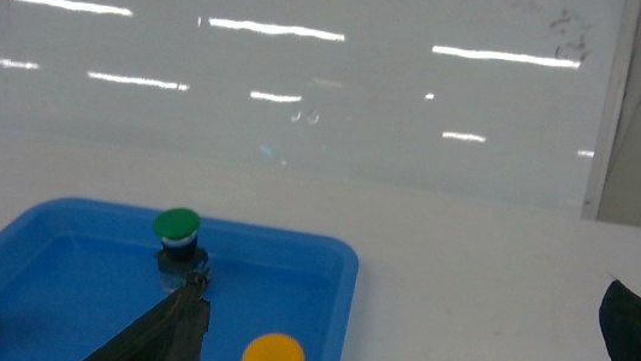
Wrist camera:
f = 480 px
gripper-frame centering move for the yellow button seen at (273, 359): left: 6 cm, down: 17 cm
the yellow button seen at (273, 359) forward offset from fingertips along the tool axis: 12 cm
